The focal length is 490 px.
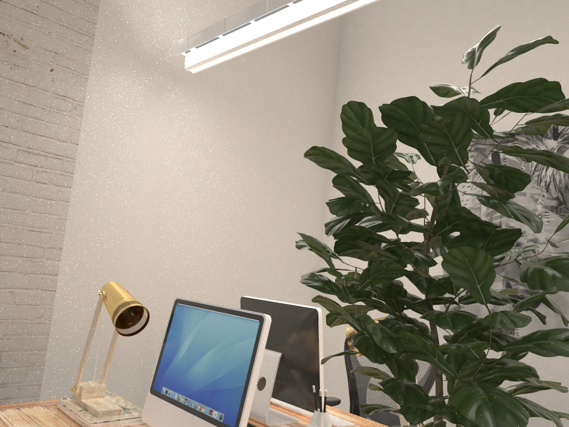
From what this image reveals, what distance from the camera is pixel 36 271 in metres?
2.45

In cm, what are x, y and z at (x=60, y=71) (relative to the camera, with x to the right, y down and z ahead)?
(-115, -77, 254)

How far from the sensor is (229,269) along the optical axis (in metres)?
3.29

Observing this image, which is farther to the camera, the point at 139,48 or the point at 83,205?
the point at 139,48

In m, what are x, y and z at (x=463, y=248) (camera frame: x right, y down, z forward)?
(0.21, 0.03, 0.57)

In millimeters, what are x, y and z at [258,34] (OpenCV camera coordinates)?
(-120, -850, 2248)

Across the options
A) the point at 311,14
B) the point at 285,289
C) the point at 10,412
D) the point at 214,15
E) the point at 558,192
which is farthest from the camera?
the point at 285,289

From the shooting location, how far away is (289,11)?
211cm

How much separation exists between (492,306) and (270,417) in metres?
1.52

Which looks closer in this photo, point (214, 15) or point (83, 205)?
point (83, 205)

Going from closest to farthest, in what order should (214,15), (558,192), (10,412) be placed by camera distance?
(10,412), (558,192), (214,15)

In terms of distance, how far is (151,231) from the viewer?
2893 millimetres

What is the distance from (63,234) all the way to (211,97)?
128 cm

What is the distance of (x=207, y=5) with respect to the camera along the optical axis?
3.18 m

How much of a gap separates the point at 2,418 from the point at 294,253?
2.29 metres

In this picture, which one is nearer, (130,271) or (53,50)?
(53,50)

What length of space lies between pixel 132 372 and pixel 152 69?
1759 mm

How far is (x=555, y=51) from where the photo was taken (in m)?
2.85

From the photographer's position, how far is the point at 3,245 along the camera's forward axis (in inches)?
92.6

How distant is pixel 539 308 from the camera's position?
2662 millimetres

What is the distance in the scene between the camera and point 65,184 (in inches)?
100

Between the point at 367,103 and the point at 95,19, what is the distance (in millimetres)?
2016

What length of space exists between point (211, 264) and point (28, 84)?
4.76 feet
